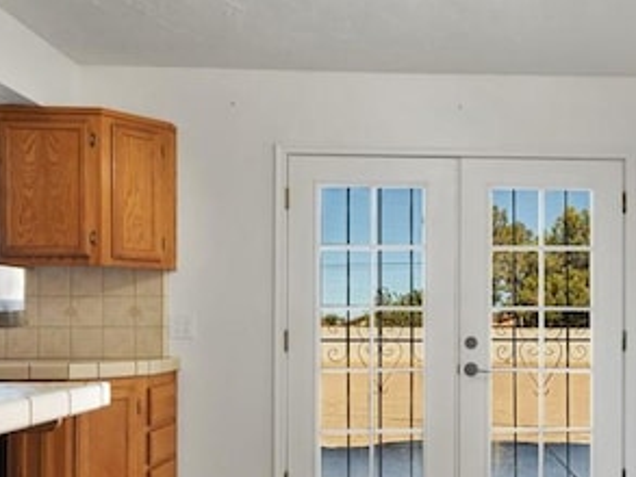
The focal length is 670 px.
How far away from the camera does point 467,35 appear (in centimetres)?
304

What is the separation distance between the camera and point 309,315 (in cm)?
351

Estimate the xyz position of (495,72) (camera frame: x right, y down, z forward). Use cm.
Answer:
(92, -84, 344)

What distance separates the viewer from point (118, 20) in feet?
10.5

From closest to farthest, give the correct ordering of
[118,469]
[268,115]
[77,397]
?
[77,397], [118,469], [268,115]

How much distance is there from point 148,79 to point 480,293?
1999 millimetres

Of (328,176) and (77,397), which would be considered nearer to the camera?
(77,397)

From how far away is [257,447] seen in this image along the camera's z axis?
344 centimetres

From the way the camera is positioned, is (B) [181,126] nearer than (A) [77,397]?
No

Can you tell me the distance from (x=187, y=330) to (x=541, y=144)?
2051 millimetres

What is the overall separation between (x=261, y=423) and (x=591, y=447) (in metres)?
1.72

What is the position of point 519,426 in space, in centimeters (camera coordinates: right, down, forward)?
(104, 98, 328)

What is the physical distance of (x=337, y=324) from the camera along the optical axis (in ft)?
11.5

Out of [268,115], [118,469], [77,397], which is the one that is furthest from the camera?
[268,115]

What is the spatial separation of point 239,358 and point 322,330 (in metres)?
0.44

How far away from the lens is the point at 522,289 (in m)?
3.37

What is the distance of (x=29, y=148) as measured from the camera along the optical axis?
11.2 ft

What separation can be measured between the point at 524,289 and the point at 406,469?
3.69 feet

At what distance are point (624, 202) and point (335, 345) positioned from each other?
1.69 m

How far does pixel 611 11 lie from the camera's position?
2709 millimetres

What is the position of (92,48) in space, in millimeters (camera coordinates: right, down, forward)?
(-1012, -862, 3555)

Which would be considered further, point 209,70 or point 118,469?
point 209,70

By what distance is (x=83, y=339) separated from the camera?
3.65 metres
